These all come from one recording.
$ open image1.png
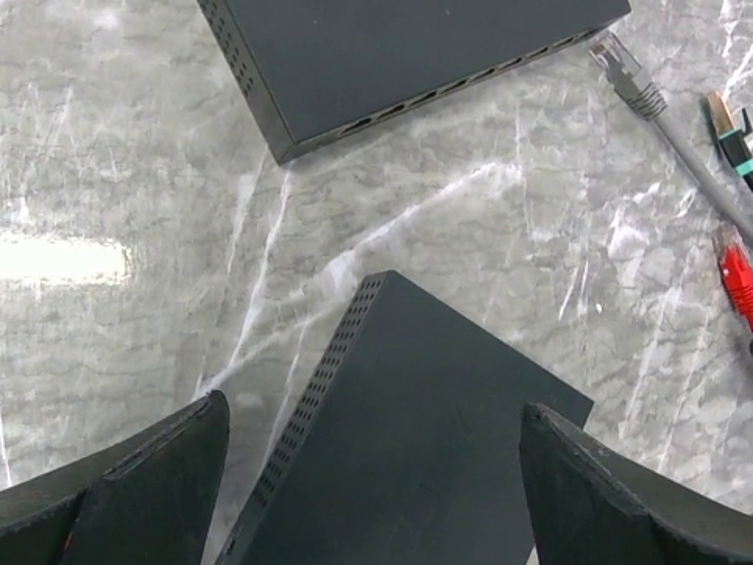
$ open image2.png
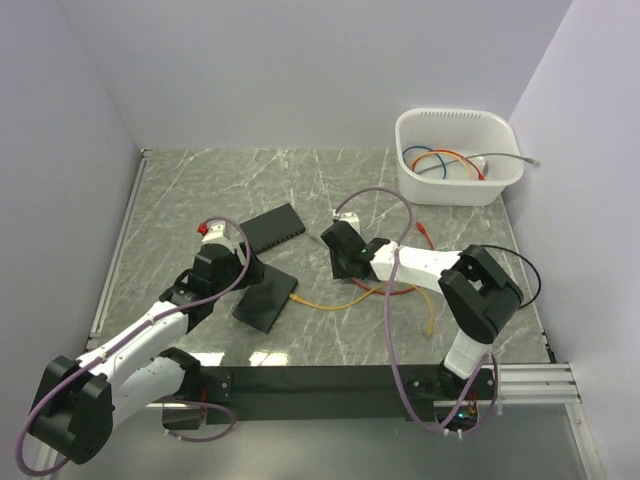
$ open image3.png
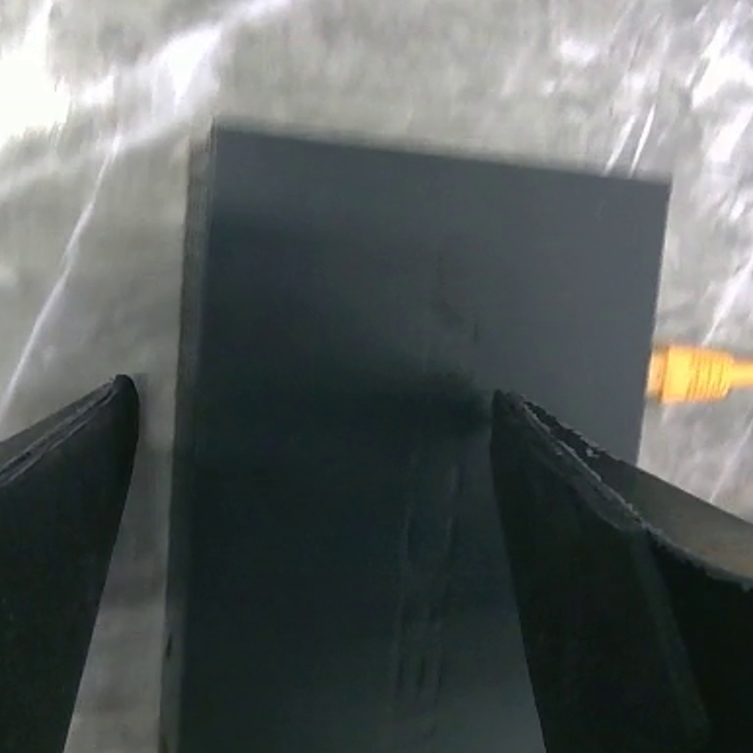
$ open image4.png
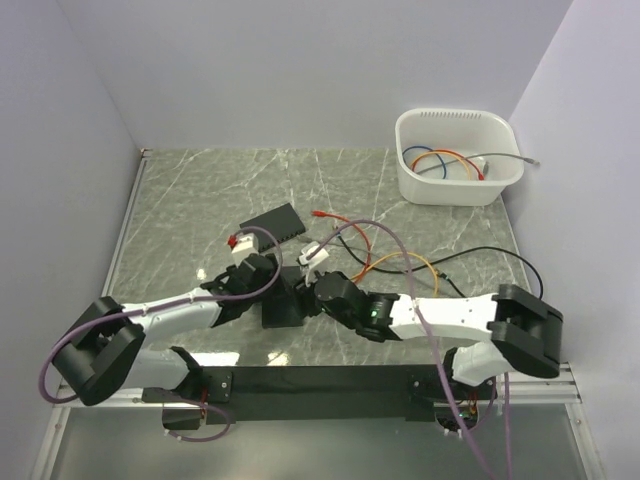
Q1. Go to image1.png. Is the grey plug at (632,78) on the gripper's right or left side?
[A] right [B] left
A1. A

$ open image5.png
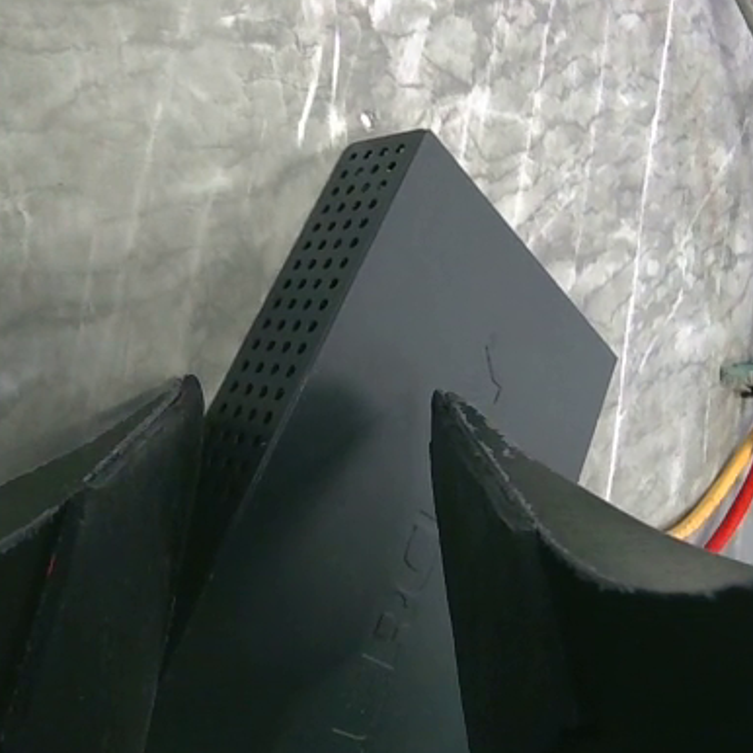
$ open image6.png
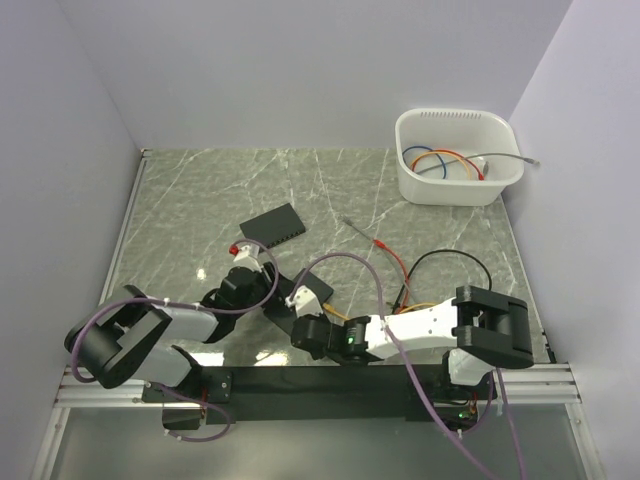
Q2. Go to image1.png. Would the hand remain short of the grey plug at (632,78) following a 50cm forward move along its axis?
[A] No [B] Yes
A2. A

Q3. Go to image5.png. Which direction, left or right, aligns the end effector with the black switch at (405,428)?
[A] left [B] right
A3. B

